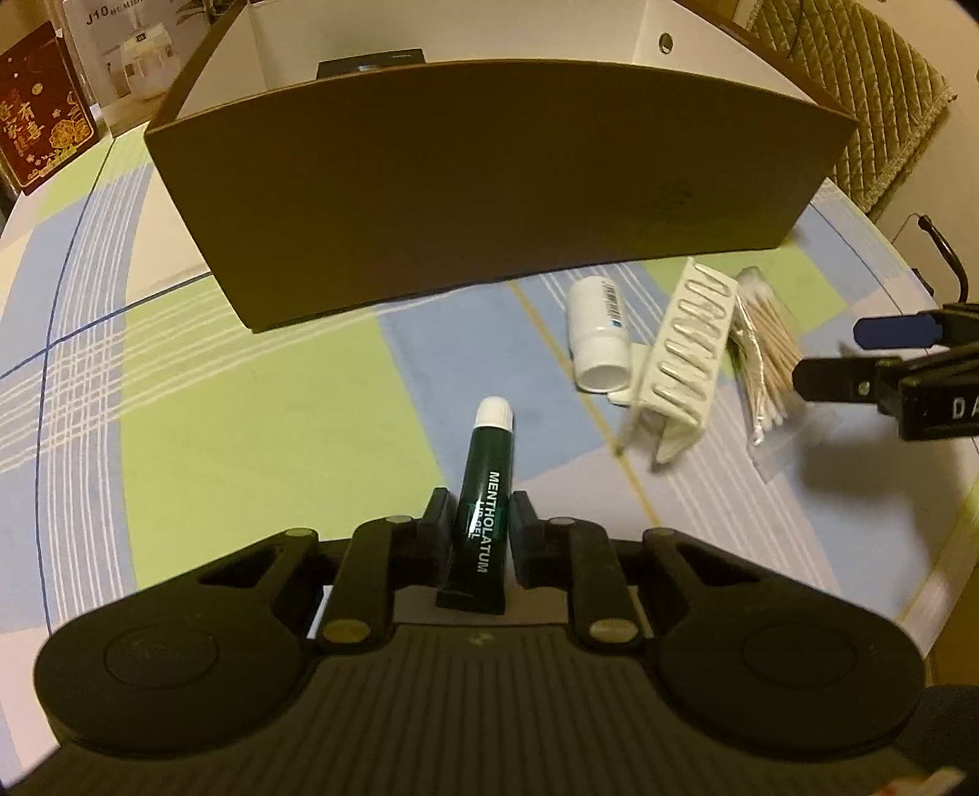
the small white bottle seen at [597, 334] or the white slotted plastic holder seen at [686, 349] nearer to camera The white slotted plastic holder.
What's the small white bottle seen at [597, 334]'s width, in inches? 1.0 in.
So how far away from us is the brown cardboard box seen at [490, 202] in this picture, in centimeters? 17.6 cm.
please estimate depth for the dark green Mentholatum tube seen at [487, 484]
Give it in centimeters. 15.1 cm.
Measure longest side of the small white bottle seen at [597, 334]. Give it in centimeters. 5.3 cm.
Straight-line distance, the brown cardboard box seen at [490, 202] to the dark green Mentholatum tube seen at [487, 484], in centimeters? 11.1 cm.
